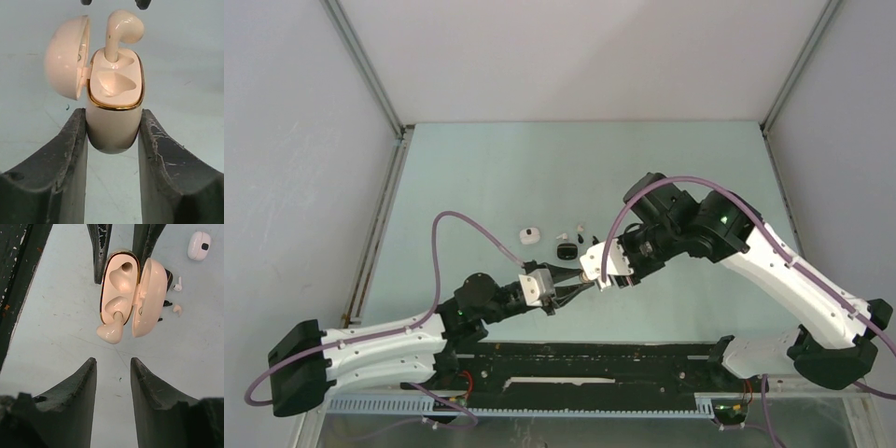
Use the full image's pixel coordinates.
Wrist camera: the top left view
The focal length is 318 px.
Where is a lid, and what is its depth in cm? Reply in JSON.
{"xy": [65, 58], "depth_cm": 11.1}
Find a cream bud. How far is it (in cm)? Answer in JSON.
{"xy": [122, 34], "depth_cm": 14.4}
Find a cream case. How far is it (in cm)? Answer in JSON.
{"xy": [115, 95], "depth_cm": 12.1}
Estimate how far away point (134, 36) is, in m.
0.145
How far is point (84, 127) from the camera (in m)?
0.123
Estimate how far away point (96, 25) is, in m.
0.656
